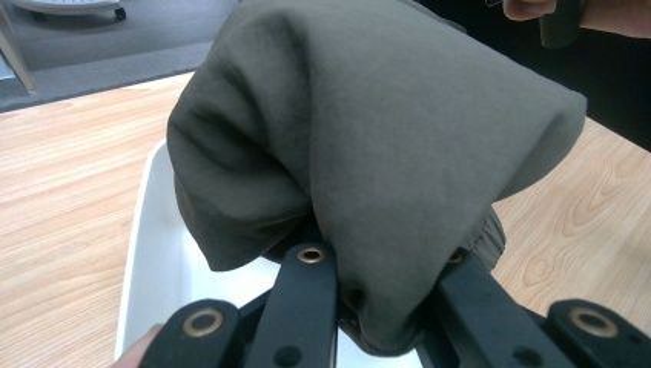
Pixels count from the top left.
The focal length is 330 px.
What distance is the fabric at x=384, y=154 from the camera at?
7.0cm
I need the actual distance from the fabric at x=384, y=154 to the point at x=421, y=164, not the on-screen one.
0.8cm
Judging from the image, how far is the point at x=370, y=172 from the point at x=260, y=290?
23.7cm
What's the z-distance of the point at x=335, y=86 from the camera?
7.1cm
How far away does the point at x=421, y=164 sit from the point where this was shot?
6.9cm
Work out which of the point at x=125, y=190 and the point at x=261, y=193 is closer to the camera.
the point at x=261, y=193
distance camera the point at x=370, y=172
7.1cm
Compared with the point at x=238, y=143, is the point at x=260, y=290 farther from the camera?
yes
